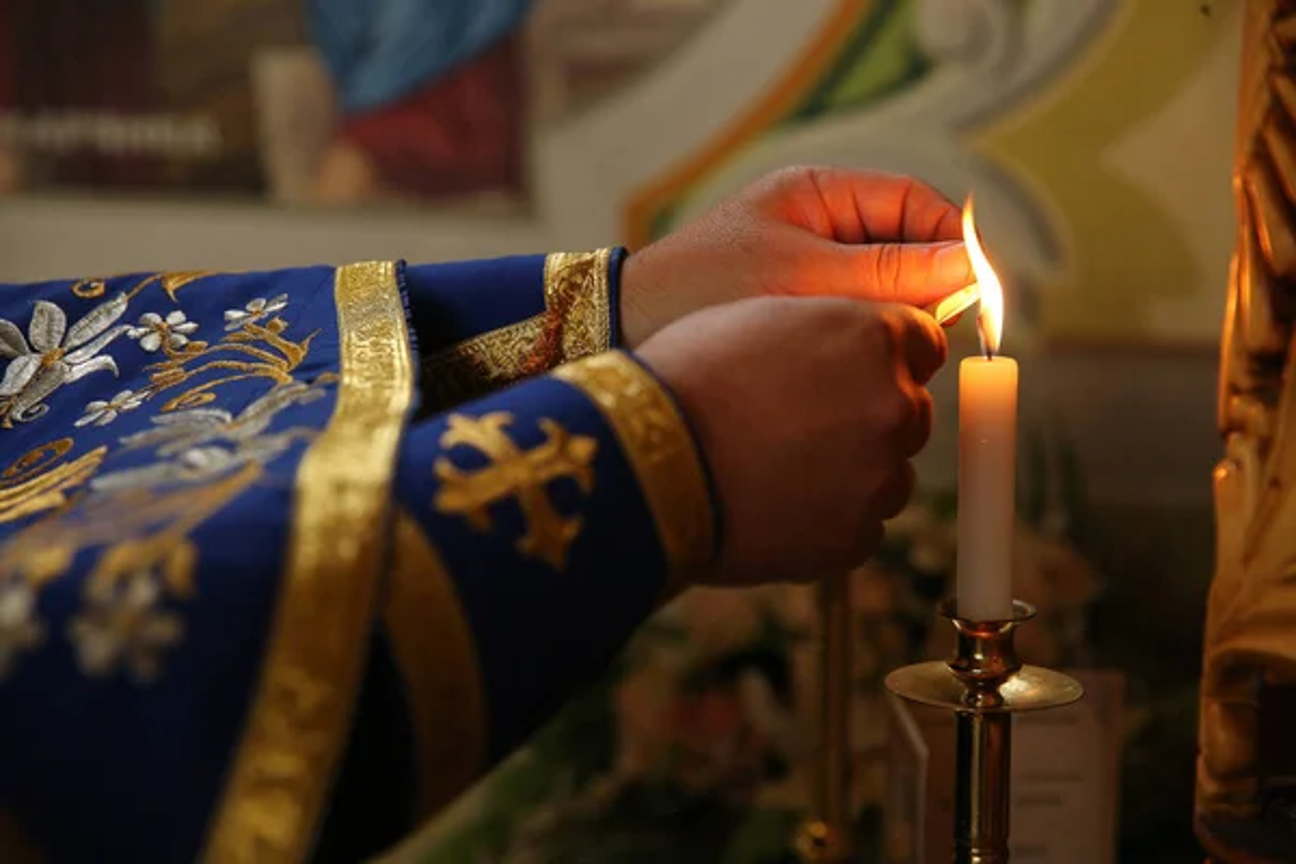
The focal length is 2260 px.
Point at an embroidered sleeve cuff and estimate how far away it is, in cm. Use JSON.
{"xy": [538, 543], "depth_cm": 72.0}
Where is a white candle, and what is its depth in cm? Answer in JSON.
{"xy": [988, 456], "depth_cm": 82.6}
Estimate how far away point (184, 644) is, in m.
0.676
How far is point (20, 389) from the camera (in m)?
0.938
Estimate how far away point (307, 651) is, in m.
0.685
